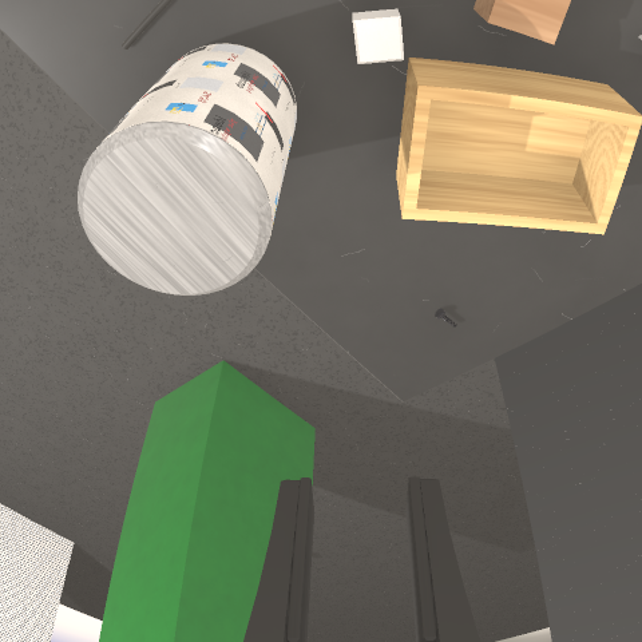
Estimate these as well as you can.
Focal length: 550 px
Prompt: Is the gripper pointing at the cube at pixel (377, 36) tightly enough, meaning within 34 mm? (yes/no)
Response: No

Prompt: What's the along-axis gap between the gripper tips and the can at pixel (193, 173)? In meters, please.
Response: The forward distance from the fingertips along the gripper's pointing direction to the can at pixel (193, 173) is 0.096 m.

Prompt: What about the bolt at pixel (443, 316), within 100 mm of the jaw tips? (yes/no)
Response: No

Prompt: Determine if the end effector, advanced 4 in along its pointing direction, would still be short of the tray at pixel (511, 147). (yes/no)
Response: Yes

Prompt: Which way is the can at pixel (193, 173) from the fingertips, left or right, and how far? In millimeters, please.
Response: Relative to the jaws, the side-to-side position of the can at pixel (193, 173) is 54 mm left.

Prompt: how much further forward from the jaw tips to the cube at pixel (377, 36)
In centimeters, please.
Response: To be level with the cube at pixel (377, 36), the gripper must still advance 17.9 cm.

